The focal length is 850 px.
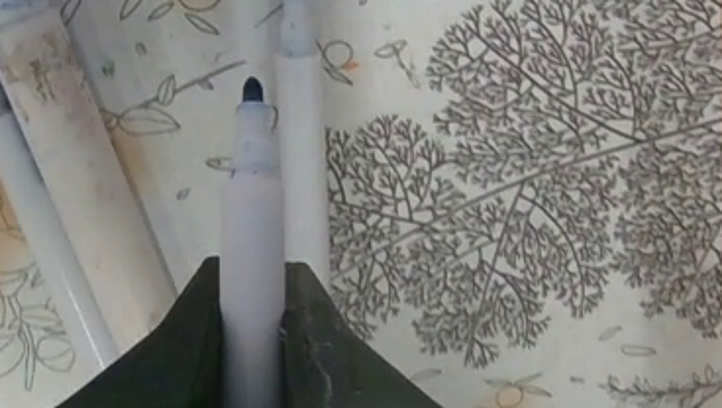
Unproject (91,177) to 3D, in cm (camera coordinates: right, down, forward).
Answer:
(-5.2, -0.5, 16.0)

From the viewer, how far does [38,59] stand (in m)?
0.14

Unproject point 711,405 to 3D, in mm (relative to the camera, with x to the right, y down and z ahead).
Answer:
(88, 51, 227)

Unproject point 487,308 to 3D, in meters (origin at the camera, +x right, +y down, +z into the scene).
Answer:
(0.029, 0.024, 0.202)

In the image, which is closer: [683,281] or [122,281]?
[122,281]

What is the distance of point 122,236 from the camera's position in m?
0.17

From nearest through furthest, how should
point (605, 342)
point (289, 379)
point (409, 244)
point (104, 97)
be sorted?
point (289, 379) < point (104, 97) < point (409, 244) < point (605, 342)

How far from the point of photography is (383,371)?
0.10 metres

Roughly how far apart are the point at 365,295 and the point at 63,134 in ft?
0.25

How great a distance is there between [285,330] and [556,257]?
0.347ft

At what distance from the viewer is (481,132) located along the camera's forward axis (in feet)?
0.60

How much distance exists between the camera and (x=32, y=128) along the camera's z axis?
15.2 centimetres

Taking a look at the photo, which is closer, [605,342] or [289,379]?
[289,379]

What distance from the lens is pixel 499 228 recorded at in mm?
194

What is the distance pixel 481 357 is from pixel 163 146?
92 mm

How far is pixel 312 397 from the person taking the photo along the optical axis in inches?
3.46

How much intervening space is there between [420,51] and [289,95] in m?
0.03

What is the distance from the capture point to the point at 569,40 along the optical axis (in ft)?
0.59

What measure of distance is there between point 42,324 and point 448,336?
93 millimetres

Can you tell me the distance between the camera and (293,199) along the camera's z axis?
0.583 ft

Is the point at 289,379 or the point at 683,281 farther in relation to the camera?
the point at 683,281

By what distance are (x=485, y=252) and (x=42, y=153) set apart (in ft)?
0.33

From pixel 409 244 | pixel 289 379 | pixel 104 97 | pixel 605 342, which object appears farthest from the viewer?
pixel 605 342
